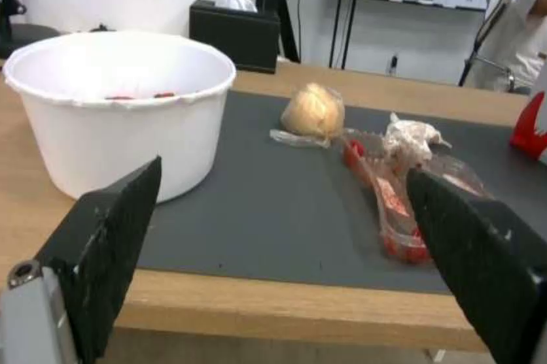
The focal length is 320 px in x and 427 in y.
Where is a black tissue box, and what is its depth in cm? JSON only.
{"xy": [246, 36], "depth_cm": 69.8}
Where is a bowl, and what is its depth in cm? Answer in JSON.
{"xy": [87, 87], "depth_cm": 40.9}
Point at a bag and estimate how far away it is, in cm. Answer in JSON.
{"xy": [543, 132], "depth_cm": 51.3}
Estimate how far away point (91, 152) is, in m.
0.282
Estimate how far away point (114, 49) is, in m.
0.427
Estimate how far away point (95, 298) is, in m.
0.085
